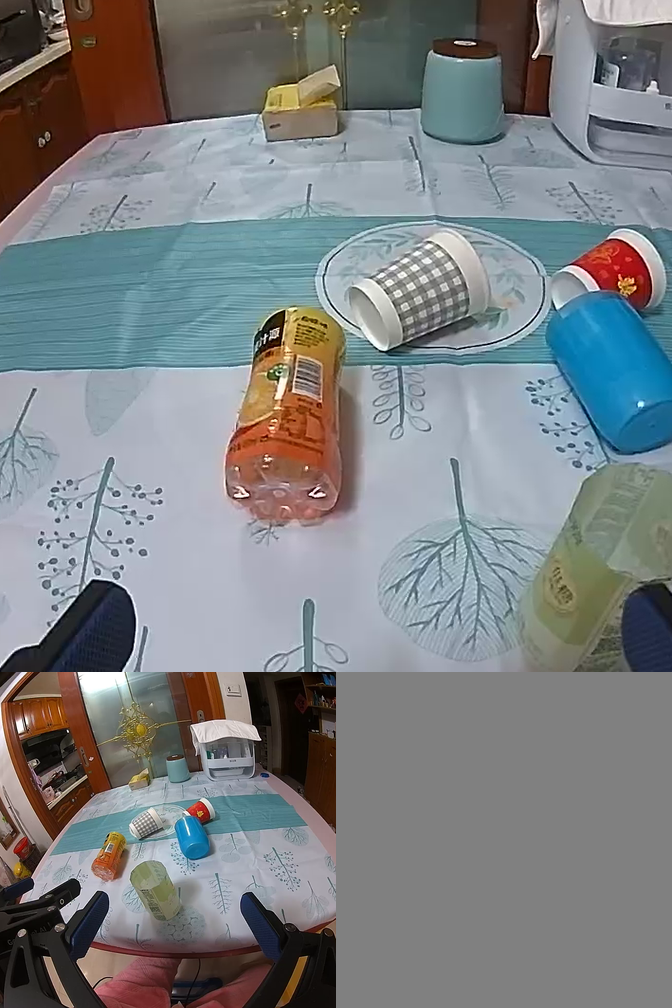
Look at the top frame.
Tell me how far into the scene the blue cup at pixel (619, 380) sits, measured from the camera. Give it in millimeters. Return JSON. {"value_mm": 354}
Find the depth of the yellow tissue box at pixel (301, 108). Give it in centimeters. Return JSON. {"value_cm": 74.1}
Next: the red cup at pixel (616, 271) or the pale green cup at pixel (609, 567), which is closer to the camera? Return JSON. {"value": "pale green cup"}
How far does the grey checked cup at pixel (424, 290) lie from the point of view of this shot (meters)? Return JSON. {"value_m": 0.416}
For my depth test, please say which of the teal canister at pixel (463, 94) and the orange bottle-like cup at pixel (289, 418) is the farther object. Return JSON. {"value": "teal canister"}
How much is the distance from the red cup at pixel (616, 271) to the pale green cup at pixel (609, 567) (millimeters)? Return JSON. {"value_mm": 305}
